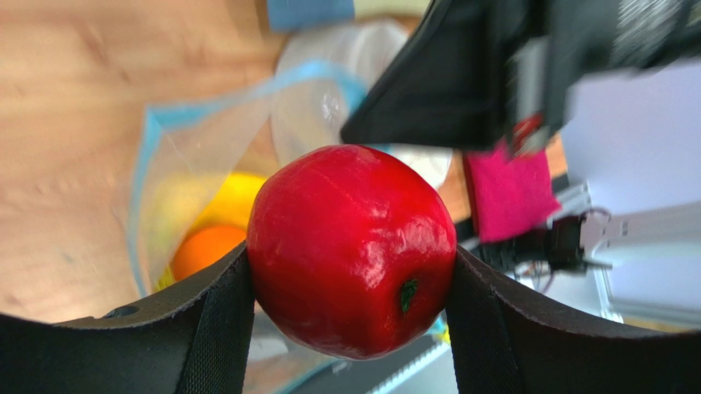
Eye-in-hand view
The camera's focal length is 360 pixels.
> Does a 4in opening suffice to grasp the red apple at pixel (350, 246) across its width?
yes
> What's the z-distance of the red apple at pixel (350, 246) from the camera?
roughly 10.1cm
